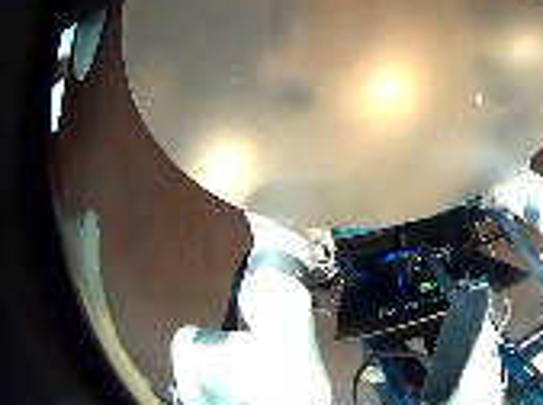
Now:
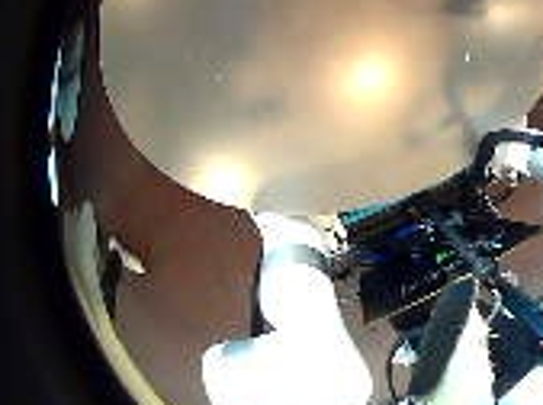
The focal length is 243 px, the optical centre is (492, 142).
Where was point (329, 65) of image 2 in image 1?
[345, 85]
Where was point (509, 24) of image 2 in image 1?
[527, 67]
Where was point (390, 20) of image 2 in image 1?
[411, 50]
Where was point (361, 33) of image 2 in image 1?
[381, 59]
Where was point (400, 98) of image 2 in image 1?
[409, 127]
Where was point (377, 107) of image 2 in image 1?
[385, 133]
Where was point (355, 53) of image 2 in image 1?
[372, 76]
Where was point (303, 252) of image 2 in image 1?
[287, 259]
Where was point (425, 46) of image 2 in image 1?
[442, 80]
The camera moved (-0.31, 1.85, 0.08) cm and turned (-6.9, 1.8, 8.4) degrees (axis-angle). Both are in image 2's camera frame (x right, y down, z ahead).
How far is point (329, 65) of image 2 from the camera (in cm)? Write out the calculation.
Same point in image 1: (345, 85)
Lens distortion: too large to triangulate
Estimated depth ≈ 24.9 cm
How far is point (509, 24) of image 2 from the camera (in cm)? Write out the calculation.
Same point in image 1: (527, 67)
Lens distortion: too large to triangulate
Estimated depth ≈ 39.4 cm
